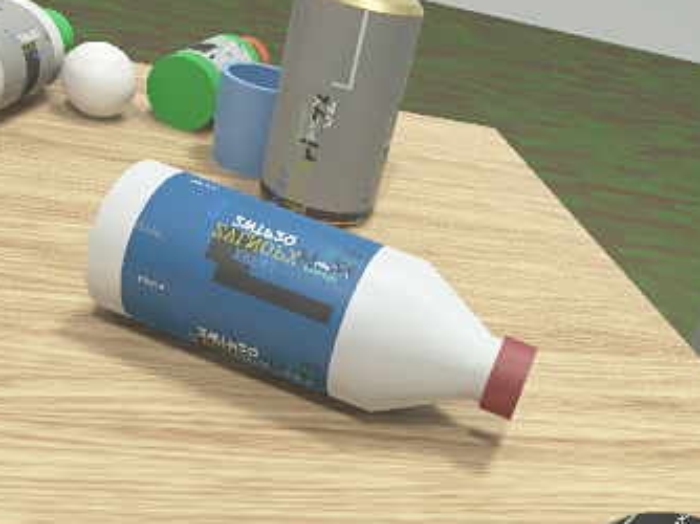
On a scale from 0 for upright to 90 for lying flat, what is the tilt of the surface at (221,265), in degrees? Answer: roughly 31 degrees
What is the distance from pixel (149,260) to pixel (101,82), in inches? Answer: roughly 9.6in
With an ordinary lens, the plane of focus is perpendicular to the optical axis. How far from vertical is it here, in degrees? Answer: roughly 25 degrees
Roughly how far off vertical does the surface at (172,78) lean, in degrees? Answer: roughly 0 degrees
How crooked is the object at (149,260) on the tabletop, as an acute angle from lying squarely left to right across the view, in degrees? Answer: roughly 20 degrees
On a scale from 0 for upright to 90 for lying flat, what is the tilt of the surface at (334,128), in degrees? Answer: roughly 0 degrees
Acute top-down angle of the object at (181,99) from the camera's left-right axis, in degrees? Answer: roughly 75 degrees
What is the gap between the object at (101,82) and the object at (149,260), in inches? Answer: roughly 7.1in
